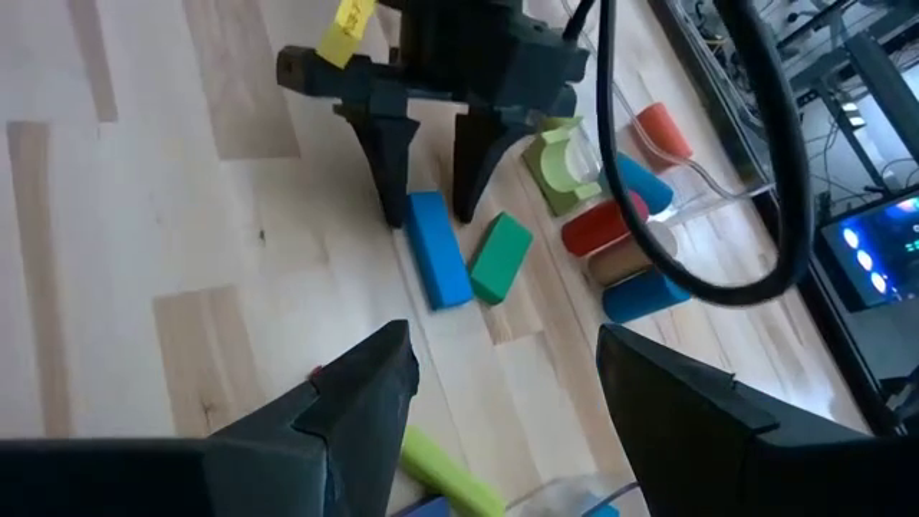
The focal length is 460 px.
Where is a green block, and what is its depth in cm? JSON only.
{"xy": [501, 256], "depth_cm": 31.1}
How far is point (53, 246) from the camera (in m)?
0.208
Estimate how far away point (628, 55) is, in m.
0.521
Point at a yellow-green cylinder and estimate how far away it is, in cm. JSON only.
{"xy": [447, 467], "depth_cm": 23.3}
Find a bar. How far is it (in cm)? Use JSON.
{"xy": [438, 256], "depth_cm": 28.8}
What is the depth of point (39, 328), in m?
0.196
